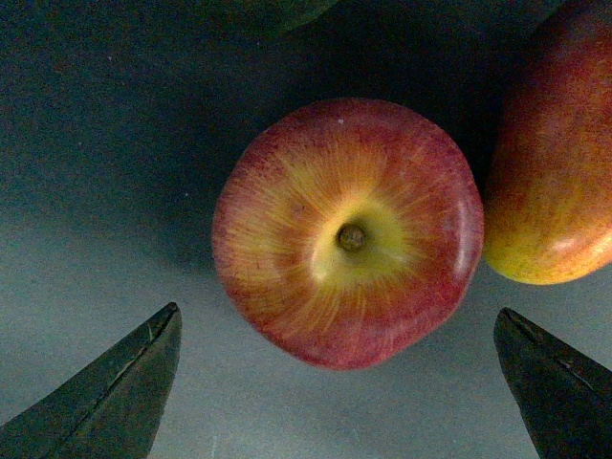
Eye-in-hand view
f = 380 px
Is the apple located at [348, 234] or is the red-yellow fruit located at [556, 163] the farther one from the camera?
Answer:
The red-yellow fruit
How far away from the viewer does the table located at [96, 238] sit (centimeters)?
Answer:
14.2 cm
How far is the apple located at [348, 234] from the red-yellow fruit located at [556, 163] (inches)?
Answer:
3.2 in
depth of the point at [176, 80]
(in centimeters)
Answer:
13.8 cm
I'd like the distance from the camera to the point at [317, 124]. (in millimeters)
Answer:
92 mm
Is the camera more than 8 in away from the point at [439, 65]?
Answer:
No
